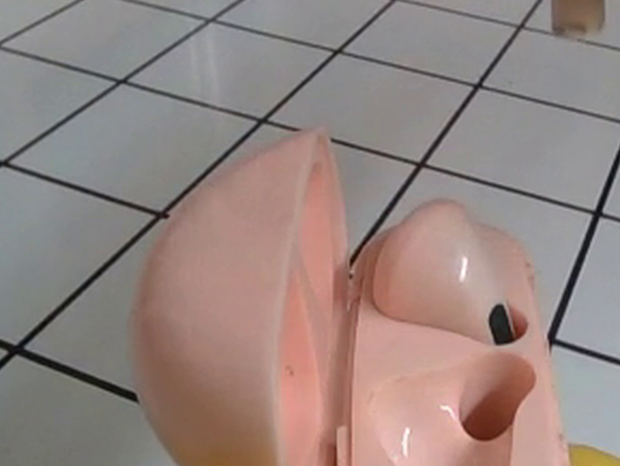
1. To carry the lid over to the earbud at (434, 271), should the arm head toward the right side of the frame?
yes
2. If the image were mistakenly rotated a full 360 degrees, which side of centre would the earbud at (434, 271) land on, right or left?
right
